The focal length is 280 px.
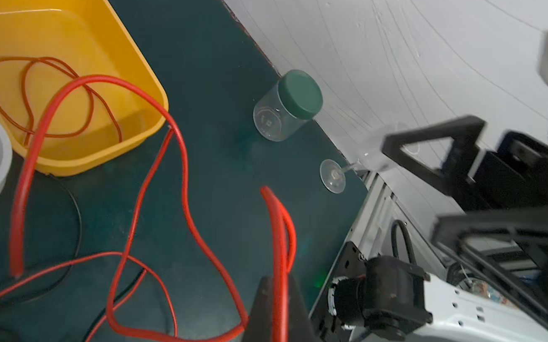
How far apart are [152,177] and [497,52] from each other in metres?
0.55

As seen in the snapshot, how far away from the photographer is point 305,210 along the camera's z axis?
0.52m

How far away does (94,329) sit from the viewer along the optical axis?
0.999 feet

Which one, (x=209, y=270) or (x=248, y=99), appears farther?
(x=248, y=99)

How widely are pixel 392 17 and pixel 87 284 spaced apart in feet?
1.90

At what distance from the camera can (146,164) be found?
0.38m

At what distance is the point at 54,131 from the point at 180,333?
0.27 metres

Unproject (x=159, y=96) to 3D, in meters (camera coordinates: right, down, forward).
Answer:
(-0.150, -0.093, 0.360)

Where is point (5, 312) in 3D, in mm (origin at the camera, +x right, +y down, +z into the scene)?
(-246, 120, 274)

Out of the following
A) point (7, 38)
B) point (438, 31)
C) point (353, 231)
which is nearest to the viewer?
point (7, 38)

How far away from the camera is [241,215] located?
1.447ft

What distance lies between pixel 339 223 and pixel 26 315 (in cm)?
45.2

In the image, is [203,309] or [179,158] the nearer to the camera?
[203,309]

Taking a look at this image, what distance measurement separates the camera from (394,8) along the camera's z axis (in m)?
0.47

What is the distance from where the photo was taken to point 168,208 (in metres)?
0.38

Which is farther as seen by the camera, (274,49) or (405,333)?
(274,49)

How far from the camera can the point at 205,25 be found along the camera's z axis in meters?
0.53

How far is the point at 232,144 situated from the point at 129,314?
0.26m

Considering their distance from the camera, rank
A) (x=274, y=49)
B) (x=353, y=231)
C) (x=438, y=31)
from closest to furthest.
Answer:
(x=438, y=31)
(x=353, y=231)
(x=274, y=49)

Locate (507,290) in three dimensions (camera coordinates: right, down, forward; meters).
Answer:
(0.114, 0.053, 0.144)

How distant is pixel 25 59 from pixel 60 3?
0.09 m

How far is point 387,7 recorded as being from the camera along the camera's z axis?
0.47m

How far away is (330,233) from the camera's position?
1.747ft
